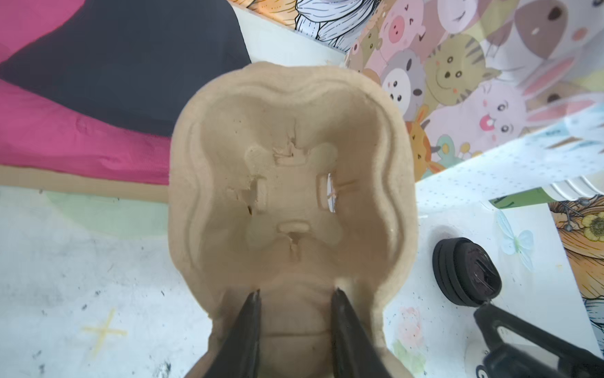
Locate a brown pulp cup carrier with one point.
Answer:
(293, 175)

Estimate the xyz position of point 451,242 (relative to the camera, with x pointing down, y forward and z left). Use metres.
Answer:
(0.074, 0.360, -0.225)

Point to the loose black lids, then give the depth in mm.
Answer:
(465, 272), 328 mm

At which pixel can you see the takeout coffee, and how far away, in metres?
[472, 358], 0.341 metres

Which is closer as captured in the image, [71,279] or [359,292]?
[359,292]

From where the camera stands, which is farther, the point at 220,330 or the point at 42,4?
the point at 42,4

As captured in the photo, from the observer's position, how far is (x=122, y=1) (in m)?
0.230

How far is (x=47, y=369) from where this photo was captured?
181 mm

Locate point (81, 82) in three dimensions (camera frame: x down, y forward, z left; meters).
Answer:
(-0.092, 0.203, 0.203)

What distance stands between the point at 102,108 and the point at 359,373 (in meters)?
0.266

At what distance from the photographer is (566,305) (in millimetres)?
461

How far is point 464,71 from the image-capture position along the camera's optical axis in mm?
161

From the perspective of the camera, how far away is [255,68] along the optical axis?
10.3 centimetres

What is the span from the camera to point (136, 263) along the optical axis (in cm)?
22.0

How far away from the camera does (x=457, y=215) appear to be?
0.419 m

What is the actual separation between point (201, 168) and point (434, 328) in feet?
1.216

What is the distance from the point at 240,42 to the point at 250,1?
0.165m

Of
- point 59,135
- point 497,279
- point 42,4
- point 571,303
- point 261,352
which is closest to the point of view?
point 261,352

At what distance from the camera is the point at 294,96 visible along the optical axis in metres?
0.105

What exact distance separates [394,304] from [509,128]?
0.815 feet
